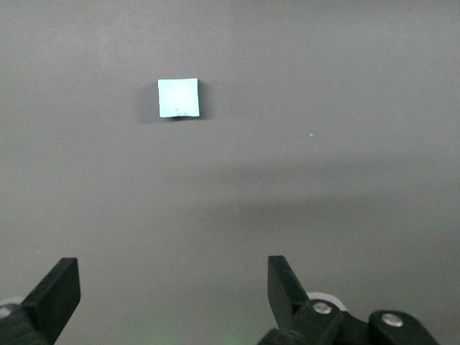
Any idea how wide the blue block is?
~2.5 in
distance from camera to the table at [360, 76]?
~21.7 in
